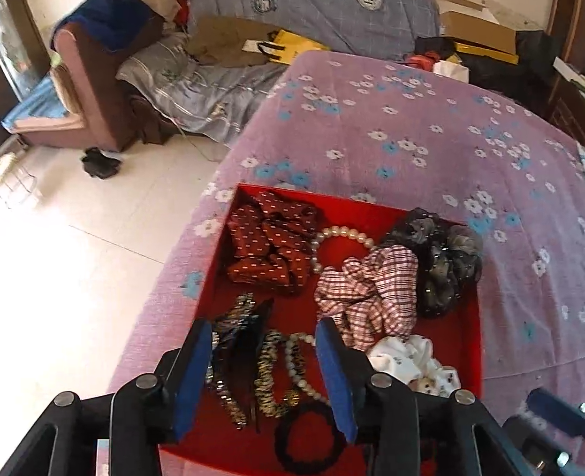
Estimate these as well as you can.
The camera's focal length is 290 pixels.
**Where along the depth axis is the point at (231, 36), counting from the camera in mm? Return JSON.**
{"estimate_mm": 1277}

**Where along the depth axis is the shallow red square tray seen at (471, 313), counting from the camera in mm? Return JSON.**
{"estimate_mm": 215}

**Where along the depth axis is the point at (193, 23), counting from the camera in mm? Return JSON.**
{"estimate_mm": 1330}

**Where along the depth axis is the point at (88, 389), counting from the camera in mm? Return JSON.**
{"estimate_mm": 807}

**Where along the depth axis is the point at (291, 326), counting from the camera in mm? Return JSON.**
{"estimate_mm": 226}

**Where along the depth axis is the point at (470, 211), counting from the camera in mm? Return JSON.**
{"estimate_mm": 309}

**Measure the straight-line distance from the point at (291, 326) to the shallow red square tray seen at (471, 313). Measure in mm. Return JSON.**
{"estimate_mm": 162}

